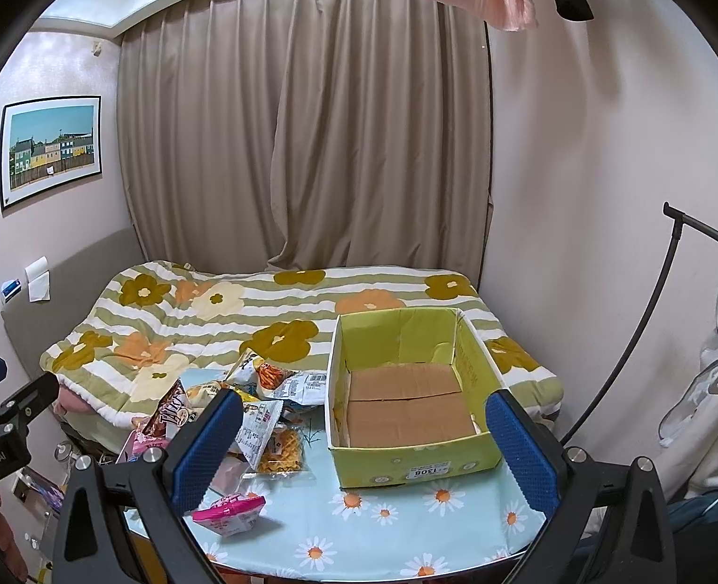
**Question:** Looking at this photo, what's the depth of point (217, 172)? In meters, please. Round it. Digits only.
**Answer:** 1.41

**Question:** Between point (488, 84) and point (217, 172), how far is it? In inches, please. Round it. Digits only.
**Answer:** 62

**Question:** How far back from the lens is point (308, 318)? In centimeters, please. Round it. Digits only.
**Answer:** 115

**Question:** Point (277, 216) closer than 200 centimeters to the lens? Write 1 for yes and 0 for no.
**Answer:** 1

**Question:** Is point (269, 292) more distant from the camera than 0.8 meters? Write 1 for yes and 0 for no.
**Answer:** 1

